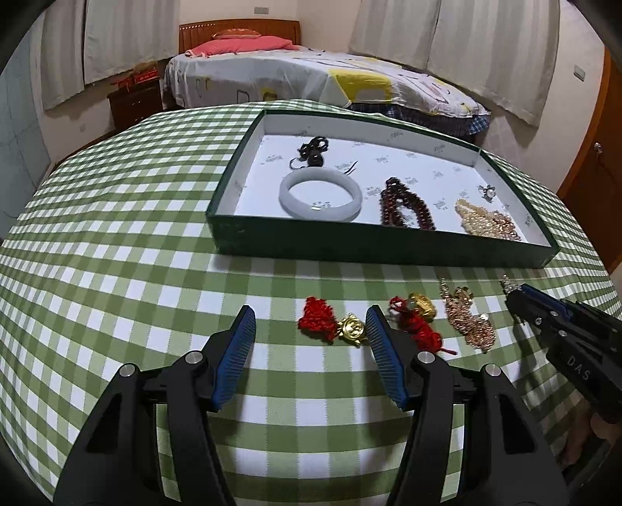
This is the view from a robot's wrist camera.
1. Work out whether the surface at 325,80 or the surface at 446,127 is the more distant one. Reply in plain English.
Checking the surface at 325,80 against the surface at 446,127, the farther from the camera turns out to be the surface at 446,127.
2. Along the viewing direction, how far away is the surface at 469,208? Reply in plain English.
The camera's distance to the surface at 469,208 comes out to 19.9 cm.
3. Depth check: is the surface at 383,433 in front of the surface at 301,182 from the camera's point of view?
Yes
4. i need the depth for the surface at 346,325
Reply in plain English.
The range from the camera to the surface at 346,325 is 12.3 cm.
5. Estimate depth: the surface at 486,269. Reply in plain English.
The camera is separated from the surface at 486,269 by 16.6 cm.
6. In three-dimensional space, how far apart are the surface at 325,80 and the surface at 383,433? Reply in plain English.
The Euclidean distance from the surface at 325,80 to the surface at 383,433 measures 57.9 cm.
